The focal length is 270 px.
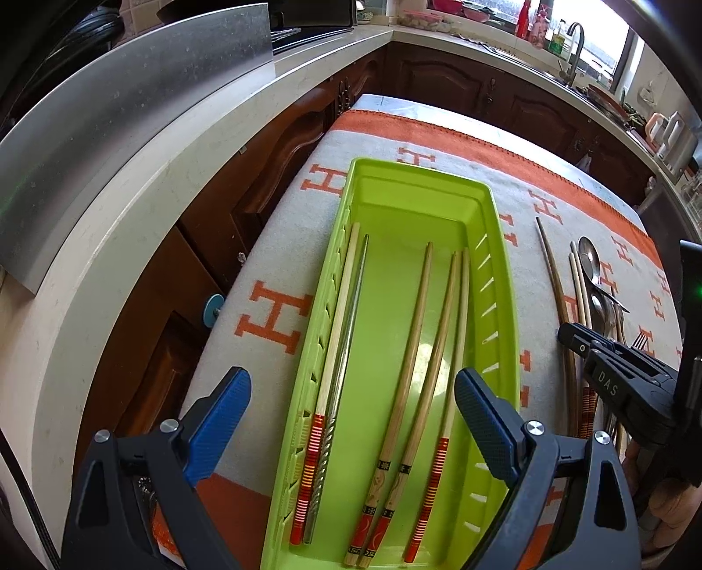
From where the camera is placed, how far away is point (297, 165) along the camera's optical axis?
346mm

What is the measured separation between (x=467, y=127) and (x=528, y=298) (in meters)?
0.312

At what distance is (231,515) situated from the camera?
12.0 cm

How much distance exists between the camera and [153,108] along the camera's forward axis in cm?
12.6

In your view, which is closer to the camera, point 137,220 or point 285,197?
point 137,220

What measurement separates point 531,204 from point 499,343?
223mm

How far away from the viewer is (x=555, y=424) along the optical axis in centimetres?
15.0

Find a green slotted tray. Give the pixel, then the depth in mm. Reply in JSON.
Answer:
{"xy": [505, 272], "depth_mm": 157}

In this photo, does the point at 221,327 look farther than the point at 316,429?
Yes

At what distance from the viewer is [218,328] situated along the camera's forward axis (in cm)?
18.0

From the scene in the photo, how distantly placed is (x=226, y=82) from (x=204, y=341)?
27.4 cm

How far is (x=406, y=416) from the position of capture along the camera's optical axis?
0.156 m

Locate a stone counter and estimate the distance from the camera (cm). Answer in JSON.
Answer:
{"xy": [132, 184], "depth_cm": 11.4}

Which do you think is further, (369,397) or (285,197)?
(285,197)

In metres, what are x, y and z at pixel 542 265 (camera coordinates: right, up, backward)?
(0.194, 0.033, -0.218)

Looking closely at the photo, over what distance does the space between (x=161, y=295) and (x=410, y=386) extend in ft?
0.651

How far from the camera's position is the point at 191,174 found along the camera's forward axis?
0.475 feet

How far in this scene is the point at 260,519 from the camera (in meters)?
0.122

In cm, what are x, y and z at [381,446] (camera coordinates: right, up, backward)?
(2.0, -9.1, -14.7)
